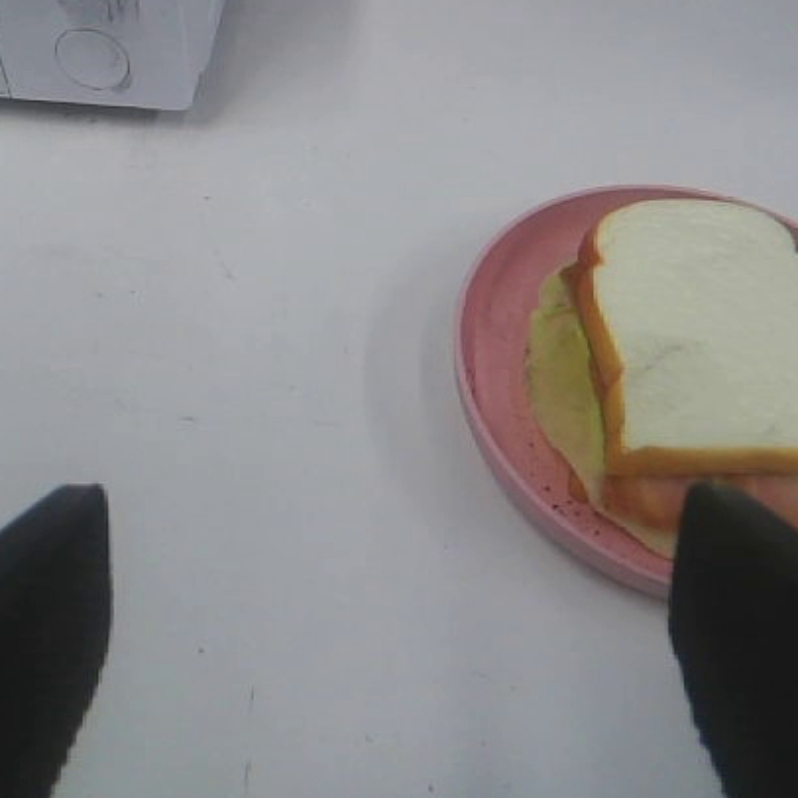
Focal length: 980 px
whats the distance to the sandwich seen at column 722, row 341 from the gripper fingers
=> 12.0 inches.
